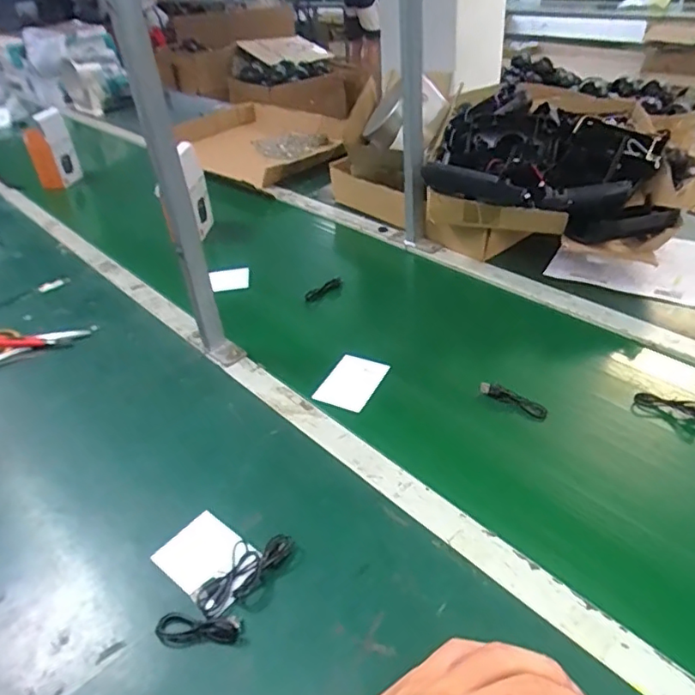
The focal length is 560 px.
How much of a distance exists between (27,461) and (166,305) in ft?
1.020

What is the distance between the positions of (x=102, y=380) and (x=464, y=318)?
1.804 feet

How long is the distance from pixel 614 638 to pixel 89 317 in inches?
32.56

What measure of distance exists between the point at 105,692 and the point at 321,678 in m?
0.173

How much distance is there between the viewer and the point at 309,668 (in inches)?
18.32

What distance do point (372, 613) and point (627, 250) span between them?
2.125 feet

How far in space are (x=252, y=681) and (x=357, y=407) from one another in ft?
1.103

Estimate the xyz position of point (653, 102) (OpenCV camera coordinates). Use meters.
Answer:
(1.213, -0.972, 2.223)

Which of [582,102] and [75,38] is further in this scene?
[75,38]

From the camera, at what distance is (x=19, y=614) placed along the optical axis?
1.659 ft

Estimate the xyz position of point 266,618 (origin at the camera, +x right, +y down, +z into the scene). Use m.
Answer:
(-0.071, 0.238, 0.492)

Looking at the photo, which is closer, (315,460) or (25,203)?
(315,460)

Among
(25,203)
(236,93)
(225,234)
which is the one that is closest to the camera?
(225,234)

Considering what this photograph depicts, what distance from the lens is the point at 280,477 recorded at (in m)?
0.615

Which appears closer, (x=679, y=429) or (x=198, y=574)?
(x=198, y=574)

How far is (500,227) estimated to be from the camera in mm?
914

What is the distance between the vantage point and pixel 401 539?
54.6cm

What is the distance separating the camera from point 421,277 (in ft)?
3.264

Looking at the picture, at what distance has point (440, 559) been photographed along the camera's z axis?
1.723 ft

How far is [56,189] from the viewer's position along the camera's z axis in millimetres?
1380

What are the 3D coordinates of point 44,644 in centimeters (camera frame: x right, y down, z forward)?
(-26.2, 25.7, 48.5)

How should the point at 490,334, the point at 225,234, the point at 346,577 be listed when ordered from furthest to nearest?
the point at 225,234 → the point at 490,334 → the point at 346,577

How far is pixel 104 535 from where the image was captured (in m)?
0.578
